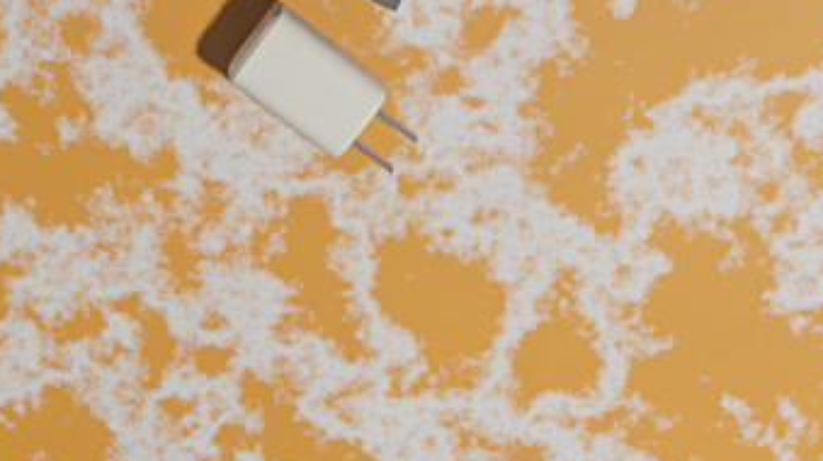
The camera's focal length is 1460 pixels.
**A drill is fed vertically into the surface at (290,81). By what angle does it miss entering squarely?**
0°

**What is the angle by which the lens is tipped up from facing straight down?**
21°

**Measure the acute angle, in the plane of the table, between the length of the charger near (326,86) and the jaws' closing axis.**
40°

